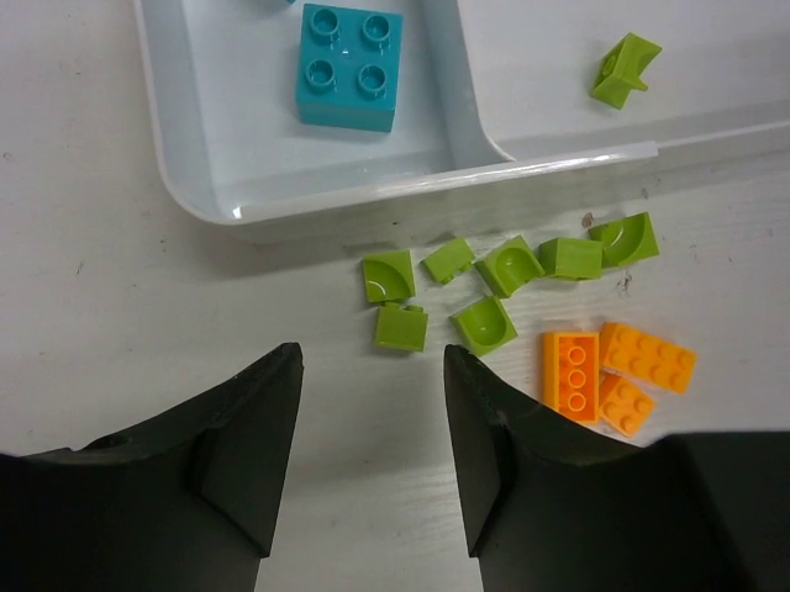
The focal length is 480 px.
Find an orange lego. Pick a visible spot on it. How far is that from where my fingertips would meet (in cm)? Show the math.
Where the fingertips would meet: at (378, 355), depth ≈ 14.9 cm
Orange lego: at (654, 360), depth ≈ 16.9 cm
Forward = object depth − fingertip depth = 16.9 − 14.9 = 2.0 cm
Right of the fingertips ≈ 9.6 cm
Down from the fingertips ≈ 0.4 cm
Distance = √(forward² + right² + down²) = √(2.0² + 9.6² + 0.4²) = 9.8 cm
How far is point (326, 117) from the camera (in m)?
0.160
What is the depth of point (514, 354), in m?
0.174
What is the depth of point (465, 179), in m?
0.128
